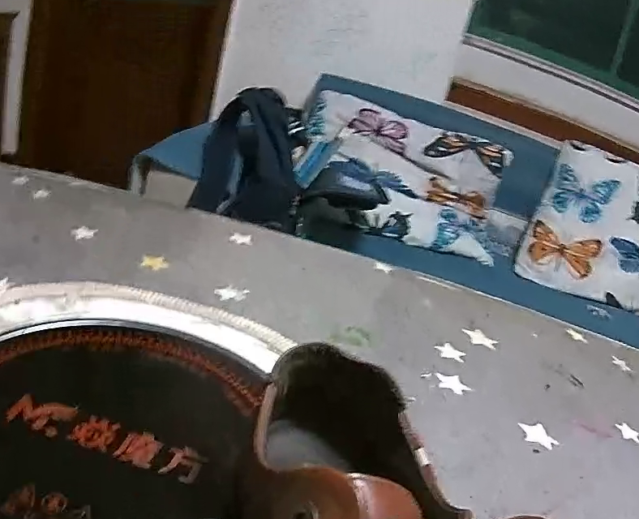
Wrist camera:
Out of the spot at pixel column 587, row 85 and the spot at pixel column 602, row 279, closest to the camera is the spot at pixel column 602, row 279.
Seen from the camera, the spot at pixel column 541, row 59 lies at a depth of 2.33 metres.
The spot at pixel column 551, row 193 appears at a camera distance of 1.75 metres.
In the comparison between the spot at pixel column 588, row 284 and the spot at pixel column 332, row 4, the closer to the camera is the spot at pixel column 588, row 284.
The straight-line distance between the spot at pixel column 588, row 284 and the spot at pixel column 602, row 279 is 0.05 metres.
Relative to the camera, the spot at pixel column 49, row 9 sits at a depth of 2.10 metres.
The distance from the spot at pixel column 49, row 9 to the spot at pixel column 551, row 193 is 1.96 metres.
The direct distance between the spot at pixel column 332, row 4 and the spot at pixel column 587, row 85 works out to 1.12 metres.
